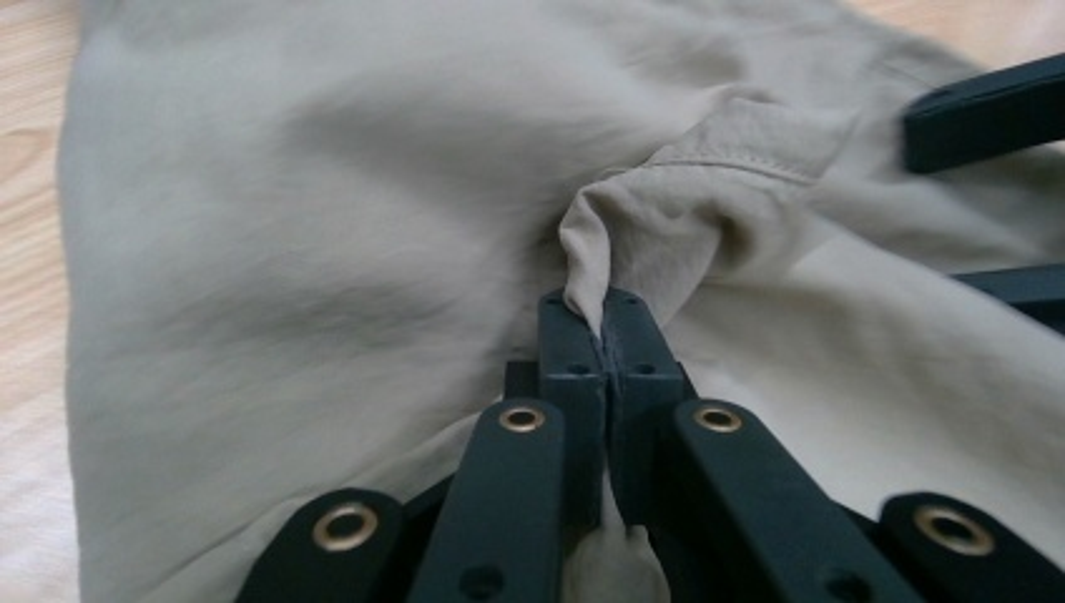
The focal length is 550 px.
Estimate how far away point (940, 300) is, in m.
0.101
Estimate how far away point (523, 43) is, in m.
0.142
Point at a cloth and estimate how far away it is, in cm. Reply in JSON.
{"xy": [335, 157], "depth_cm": 11.5}
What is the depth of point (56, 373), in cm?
10.2
